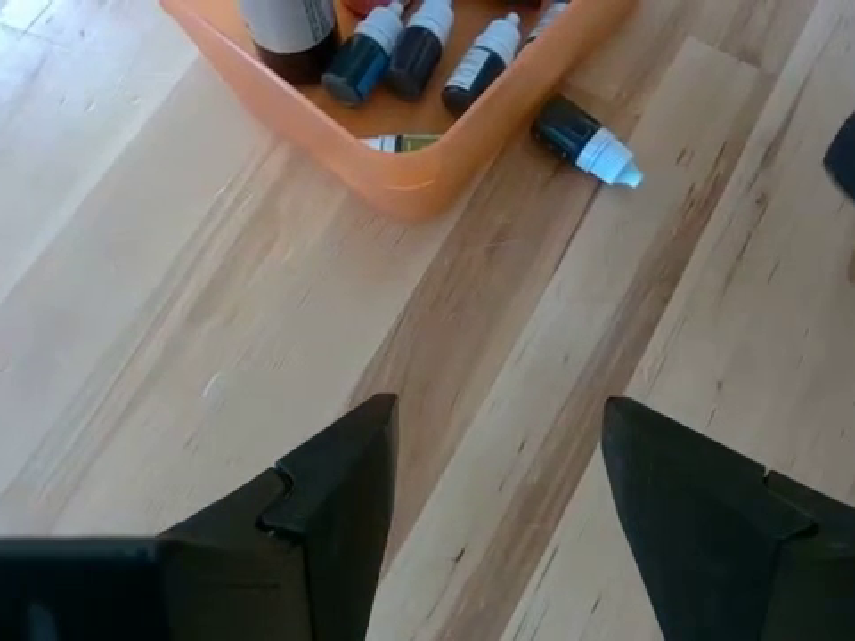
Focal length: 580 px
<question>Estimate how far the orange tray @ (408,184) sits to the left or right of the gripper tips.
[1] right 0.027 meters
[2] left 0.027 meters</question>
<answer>2</answer>
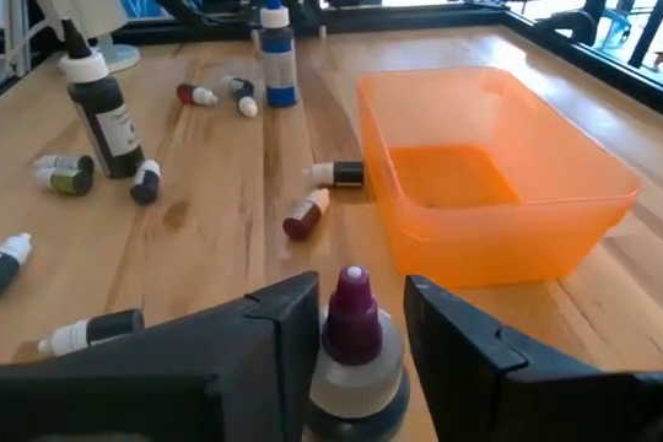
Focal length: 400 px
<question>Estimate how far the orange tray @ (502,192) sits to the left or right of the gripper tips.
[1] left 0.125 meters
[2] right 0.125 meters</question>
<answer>2</answer>
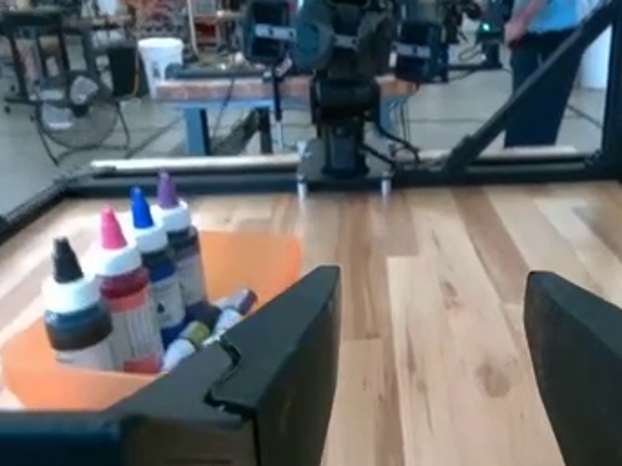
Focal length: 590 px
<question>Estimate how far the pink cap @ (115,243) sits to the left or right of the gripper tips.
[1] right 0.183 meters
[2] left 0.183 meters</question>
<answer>2</answer>
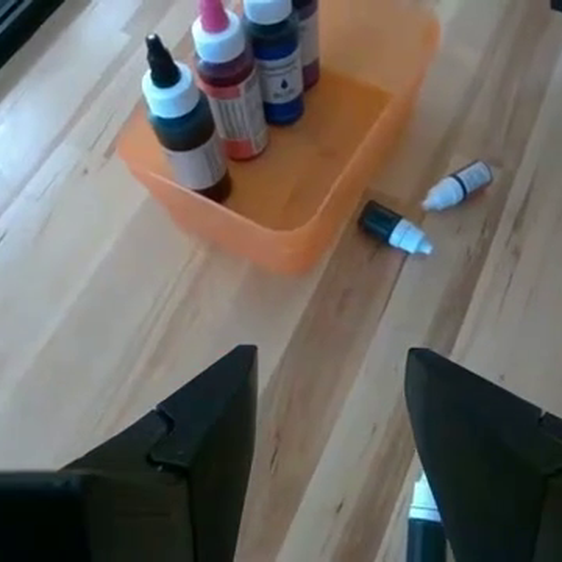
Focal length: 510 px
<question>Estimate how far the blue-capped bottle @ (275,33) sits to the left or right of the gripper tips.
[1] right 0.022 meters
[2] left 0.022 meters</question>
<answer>2</answer>
